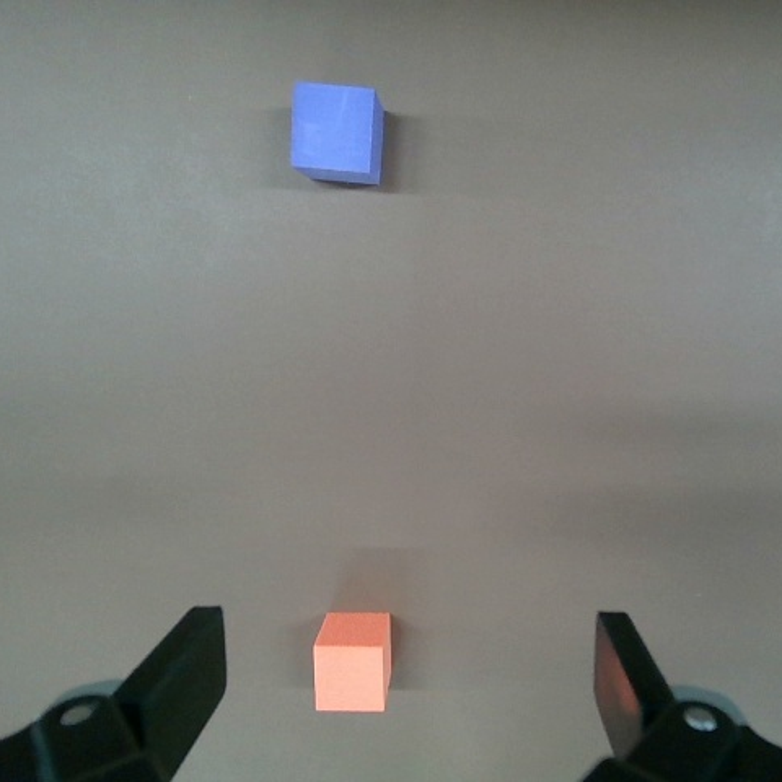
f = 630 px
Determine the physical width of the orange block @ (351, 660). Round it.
7 cm
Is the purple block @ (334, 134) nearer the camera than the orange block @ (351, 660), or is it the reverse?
the purple block
